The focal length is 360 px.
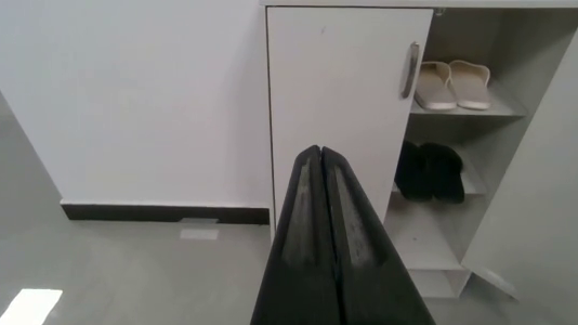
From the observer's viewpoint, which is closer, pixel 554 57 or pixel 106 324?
pixel 554 57

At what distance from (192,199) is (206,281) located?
22.8 cm

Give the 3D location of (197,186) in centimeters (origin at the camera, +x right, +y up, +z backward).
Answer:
(-24.5, -6.6, -95.6)

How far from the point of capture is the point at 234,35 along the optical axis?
0.68 meters

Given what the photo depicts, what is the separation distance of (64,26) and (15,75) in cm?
17.2

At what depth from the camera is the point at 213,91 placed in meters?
0.76

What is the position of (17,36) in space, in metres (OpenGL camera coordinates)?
(-0.512, 0.238, -0.677)

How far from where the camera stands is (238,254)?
95.3 centimetres

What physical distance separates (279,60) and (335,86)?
0.300 ft

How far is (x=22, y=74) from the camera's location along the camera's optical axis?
28.69 inches

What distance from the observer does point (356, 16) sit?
18.69 inches

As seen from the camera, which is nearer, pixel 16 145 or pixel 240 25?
pixel 240 25

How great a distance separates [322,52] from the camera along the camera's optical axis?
0.50 m

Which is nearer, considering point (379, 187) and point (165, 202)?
point (379, 187)

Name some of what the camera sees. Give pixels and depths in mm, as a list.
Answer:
- cabinet (338,93): 538 mm

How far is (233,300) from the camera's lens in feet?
2.79

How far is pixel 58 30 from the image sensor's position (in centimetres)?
67.0

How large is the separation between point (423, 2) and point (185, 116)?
53.7 centimetres
